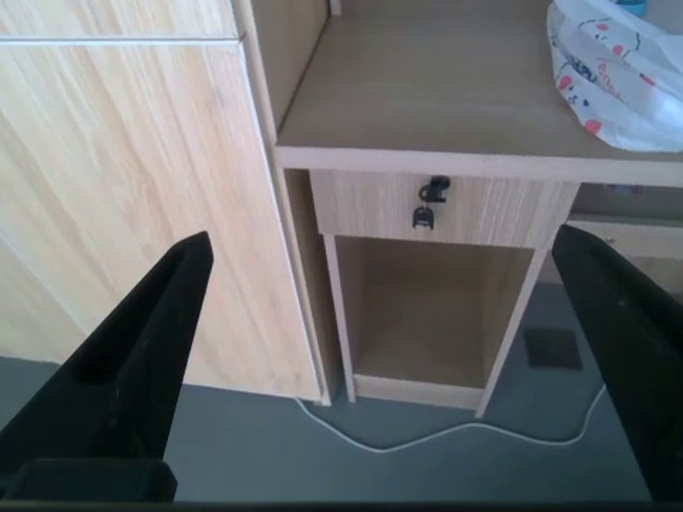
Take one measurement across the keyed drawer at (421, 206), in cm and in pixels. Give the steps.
Physical size: about 28.1 cm
Edge pixels: (314, 200), (566, 216)
Size in the image = sqrt((566 - 314)^2 + (216 - 200)^2) = 253 px
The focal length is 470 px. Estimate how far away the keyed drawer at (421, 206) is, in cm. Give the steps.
Depth = focal length * physical size / size in the image = 470 * 28.1 / 253 = 52.2 cm
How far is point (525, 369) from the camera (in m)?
1.024
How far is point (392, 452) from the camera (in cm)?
93.7
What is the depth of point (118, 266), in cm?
68.4
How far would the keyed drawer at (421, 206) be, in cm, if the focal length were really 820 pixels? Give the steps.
Depth = focal length * physical size / size in the image = 820 * 28.1 / 253 = 91.1 cm
